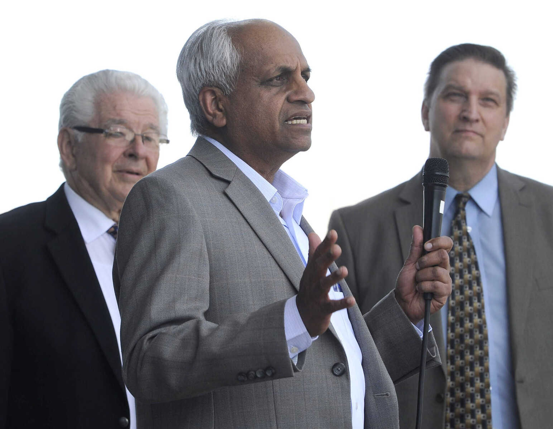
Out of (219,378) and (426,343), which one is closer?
(219,378)

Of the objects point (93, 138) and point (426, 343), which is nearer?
point (426, 343)

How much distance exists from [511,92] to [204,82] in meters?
3.10

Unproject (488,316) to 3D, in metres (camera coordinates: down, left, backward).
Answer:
(0.45, -0.92, -5.76)

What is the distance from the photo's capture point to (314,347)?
10.8 feet

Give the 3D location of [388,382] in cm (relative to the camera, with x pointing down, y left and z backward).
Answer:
(47, -31, -368)

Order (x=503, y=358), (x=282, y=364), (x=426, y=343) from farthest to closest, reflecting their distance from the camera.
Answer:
1. (x=503, y=358)
2. (x=426, y=343)
3. (x=282, y=364)

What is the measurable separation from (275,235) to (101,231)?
232 cm

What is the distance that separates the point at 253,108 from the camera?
3.89m

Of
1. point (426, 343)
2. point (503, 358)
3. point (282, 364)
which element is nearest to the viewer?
point (282, 364)

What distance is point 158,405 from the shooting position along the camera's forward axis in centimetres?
331

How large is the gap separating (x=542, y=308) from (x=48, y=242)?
7.06 ft

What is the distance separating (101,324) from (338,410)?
6.17 feet

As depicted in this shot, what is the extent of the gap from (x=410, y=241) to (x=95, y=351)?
198cm

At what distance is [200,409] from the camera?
10.4 ft

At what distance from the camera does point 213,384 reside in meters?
2.82

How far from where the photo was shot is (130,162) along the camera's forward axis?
6156 millimetres

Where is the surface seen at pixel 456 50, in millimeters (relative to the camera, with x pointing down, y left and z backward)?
(-828, -909, -6668)

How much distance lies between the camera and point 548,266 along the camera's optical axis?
5.96 m

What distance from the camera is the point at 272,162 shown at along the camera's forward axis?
3.96 m

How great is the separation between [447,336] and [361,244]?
30.4 inches

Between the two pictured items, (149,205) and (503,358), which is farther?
(503,358)

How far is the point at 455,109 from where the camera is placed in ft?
21.0
